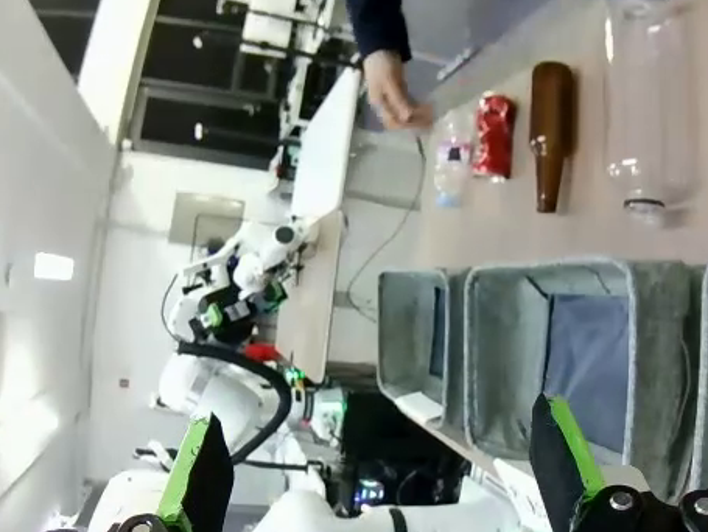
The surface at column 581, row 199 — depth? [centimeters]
Around 62.3 centimeters.

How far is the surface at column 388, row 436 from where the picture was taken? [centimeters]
Its depth is about 209.2 centimeters.

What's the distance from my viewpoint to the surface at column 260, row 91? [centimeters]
About 433.5 centimeters.

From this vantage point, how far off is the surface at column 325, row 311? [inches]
Looks like 75.5 inches.

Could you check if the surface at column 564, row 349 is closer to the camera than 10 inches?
No.

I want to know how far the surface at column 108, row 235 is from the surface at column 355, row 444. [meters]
3.113 meters

